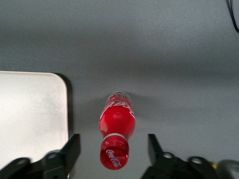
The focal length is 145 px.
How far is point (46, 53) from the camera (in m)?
0.286
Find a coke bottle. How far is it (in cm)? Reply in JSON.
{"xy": [117, 125], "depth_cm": 16.4}
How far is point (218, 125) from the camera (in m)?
0.318
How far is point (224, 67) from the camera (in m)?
0.296
